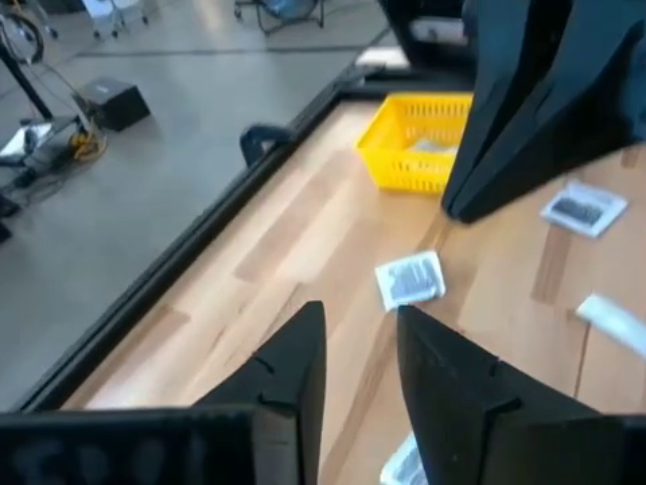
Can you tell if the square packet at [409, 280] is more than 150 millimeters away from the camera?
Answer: yes
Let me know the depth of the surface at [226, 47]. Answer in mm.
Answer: 3661
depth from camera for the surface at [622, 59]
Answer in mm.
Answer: 132
